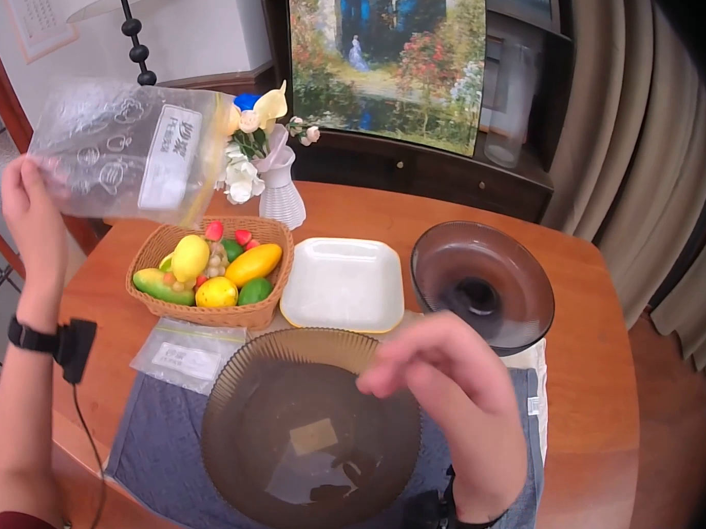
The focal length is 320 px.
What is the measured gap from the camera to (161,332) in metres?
0.451

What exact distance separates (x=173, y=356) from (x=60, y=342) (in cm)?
24.5

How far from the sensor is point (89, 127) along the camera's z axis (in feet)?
0.607

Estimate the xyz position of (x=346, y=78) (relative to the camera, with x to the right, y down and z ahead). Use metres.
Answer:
(0.016, -0.549, 0.824)

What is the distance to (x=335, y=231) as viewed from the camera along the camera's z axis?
0.656 metres

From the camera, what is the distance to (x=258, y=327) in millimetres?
475

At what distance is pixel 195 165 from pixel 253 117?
0.660ft

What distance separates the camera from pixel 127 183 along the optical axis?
0.243m

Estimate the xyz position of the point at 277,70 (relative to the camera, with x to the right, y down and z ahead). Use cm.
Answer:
(-20.2, -64.4, 87.9)

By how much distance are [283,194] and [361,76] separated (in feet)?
1.618

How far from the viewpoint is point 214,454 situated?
28.7 cm

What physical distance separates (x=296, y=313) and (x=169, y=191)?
0.288 m

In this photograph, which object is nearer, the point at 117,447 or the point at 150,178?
the point at 150,178

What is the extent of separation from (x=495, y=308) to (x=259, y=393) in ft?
1.263

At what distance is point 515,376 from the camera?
448 millimetres

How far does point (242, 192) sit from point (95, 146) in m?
0.290

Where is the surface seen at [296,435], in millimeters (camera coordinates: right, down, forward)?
(-65, 231, 379)

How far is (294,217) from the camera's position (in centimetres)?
63.7

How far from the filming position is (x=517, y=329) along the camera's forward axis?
44.6 cm
